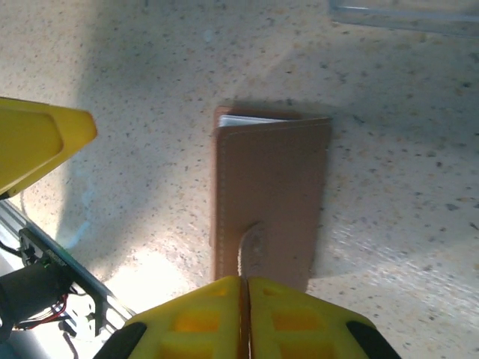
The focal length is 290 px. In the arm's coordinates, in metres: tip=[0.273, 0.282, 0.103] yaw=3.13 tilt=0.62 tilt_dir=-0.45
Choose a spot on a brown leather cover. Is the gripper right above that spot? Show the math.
Brown leather cover: at (251, 164)
Spot straight below the gripper: (332, 213)
Gap right in the picture ≈ -0.008 m
Gap up in the picture ≈ 0.038 m
Picture right, in the arm's axes = (cos(yaw), sin(yaw)) = (cos(3.13), sin(3.13)) = (-1.000, 0.012)
Picture up, in the arm's axes = (-sin(yaw), cos(yaw)) = (-0.012, -1.000)
Move = gap right × picture right + gap up × picture up = -0.008 × (-1.000, 0.012) + 0.038 × (-0.012, -1.000) = (0.008, -0.038) m
New position = tip + move = (0.273, 0.282) + (0.008, -0.038) = (0.281, 0.244) m
Length of the move = √(0.008² + (-0.038)²) = 0.039 m
Lined up (within 0.02 m)? 0.039 ≥ 0.02, so no
